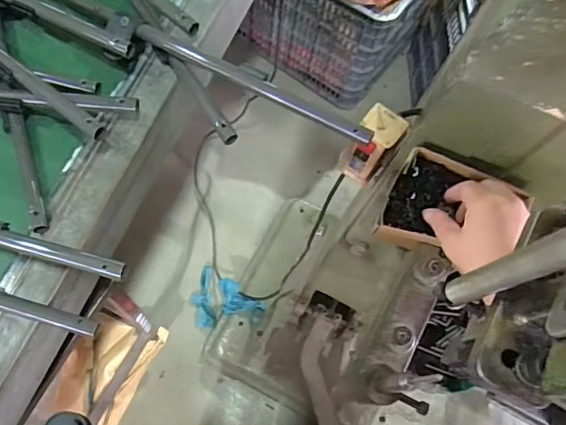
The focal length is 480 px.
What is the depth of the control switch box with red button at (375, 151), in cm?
62.4
